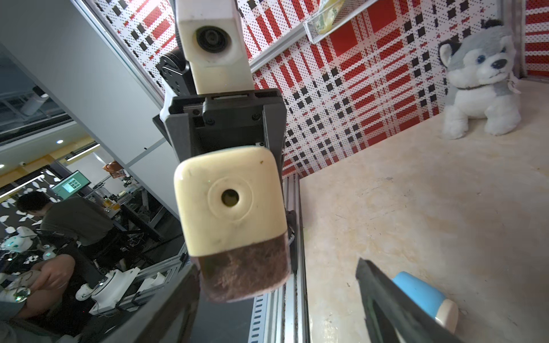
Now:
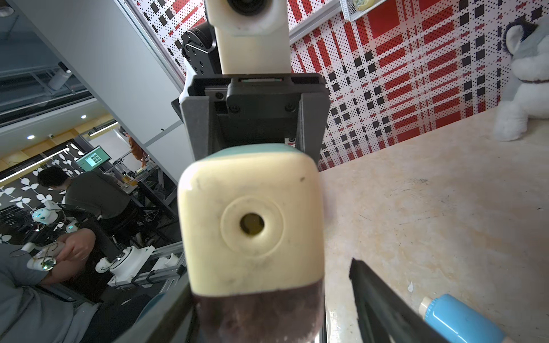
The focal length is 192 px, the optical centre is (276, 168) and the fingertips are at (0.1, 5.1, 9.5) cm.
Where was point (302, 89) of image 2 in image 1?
[264, 102]
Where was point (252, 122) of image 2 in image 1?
[226, 131]
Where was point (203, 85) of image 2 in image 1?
[181, 104]
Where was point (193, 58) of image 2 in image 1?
[170, 79]
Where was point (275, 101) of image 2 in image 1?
[243, 113]
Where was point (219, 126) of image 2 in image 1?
[198, 137]
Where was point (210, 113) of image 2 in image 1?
[190, 126]
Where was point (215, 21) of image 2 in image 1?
[189, 58]
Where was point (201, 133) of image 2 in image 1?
[184, 143]
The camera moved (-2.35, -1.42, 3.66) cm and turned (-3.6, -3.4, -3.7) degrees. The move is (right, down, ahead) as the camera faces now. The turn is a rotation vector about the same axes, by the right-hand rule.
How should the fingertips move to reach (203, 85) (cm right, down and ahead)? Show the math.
Same point in image 1: (181, 104)
Lens distortion: small
Without the rotation = (181, 104) rotated by (3.6, 3.4, 3.7) degrees = (197, 87)
Disparity in x = 197 - 203 = -6 px, too small to triangulate
Depth by eye: about 14.5 cm
Right of the camera: about -5.5 cm
Down from the camera: about -5.9 cm
Offset = (right, down, depth) - fingertips = (-5.5, -5.9, 14.5) - (0.1, 5.1, 9.5) = (-5.6, -11.0, 5.0) cm
Between the fingers? no
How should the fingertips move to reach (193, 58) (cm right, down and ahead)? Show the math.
Same point in image 1: (170, 79)
Lens distortion: small
Without the rotation = (170, 79) rotated by (3.6, 3.4, 3.7) degrees = (188, 60)
Disparity in x = 188 - 193 = -5 px, too small to triangulate
Depth by eye: about 23.2 cm
Right of the camera: about -10.0 cm
Down from the camera: about -12.4 cm
Offset = (right, down, depth) - fingertips = (-10.0, -12.4, 23.2) - (0.1, 5.1, 9.5) = (-10.1, -17.5, 13.7) cm
Between the fingers? no
